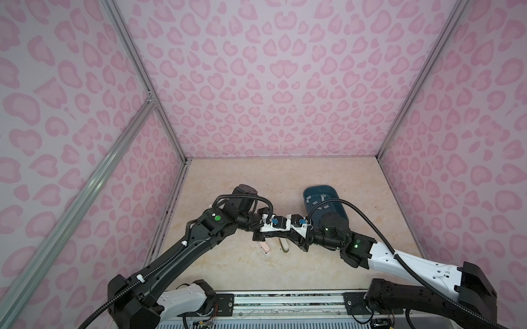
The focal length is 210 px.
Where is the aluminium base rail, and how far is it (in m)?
(358, 305), 0.744 m
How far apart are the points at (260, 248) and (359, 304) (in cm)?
42.0
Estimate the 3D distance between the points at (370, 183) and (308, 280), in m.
0.615
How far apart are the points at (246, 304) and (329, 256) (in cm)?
38.0
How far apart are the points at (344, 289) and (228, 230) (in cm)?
56.4
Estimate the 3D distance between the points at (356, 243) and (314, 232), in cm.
11.9
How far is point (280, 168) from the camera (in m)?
1.186
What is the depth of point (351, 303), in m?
0.748
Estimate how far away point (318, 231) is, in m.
0.632
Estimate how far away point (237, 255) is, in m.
0.869
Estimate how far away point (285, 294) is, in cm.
78.2
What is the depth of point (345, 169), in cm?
118.1
